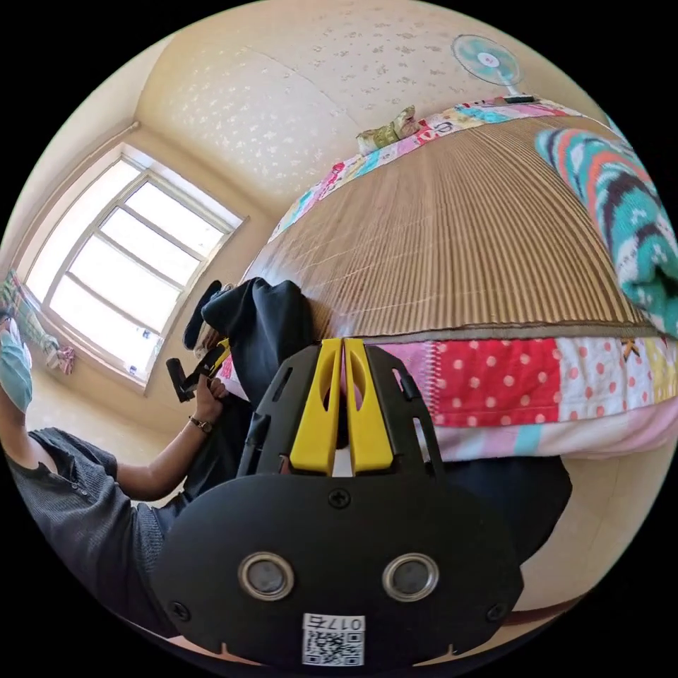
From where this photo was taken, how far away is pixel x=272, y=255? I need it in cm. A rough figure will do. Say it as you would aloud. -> One hundred centimetres
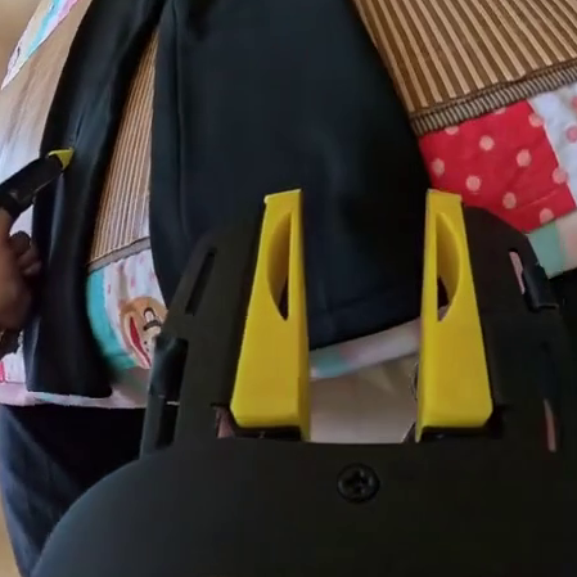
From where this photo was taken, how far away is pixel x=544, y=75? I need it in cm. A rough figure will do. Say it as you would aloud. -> Sixteen centimetres
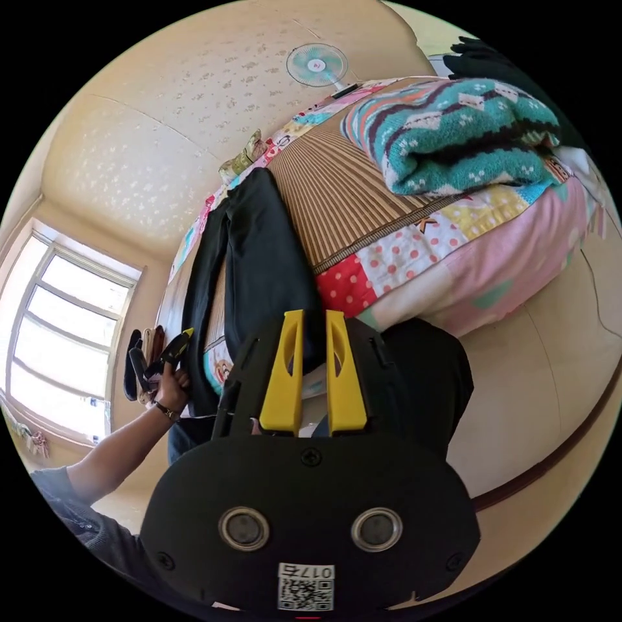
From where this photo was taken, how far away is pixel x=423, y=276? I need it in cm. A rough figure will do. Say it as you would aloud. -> Nineteen centimetres
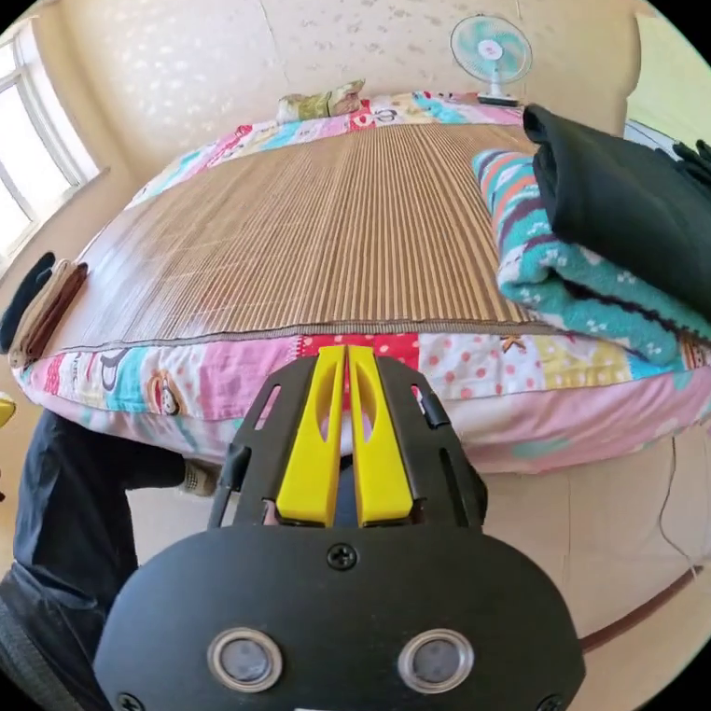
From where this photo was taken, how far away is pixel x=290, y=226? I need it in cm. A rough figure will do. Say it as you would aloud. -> Forty-five centimetres
